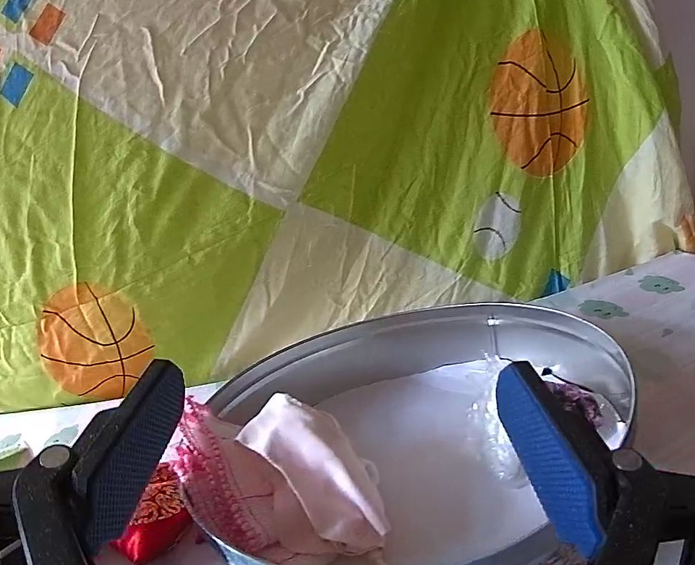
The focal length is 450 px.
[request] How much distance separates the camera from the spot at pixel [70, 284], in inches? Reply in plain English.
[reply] The distance between the lens and the spot at pixel [70, 284] is 15.8 in.
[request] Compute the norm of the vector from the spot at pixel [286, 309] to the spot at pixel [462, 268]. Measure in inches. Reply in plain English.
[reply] The estimated distance from the spot at pixel [462, 268] to the spot at pixel [286, 309] is 7.6 in.
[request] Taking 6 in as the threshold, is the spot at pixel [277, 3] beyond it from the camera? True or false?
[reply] True
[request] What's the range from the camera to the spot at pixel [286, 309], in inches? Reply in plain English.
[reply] The spot at pixel [286, 309] is at a depth of 18.4 in.
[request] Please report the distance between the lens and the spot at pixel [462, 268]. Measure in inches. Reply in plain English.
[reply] Looking through the camera, the spot at pixel [462, 268] is about 18.6 in away.
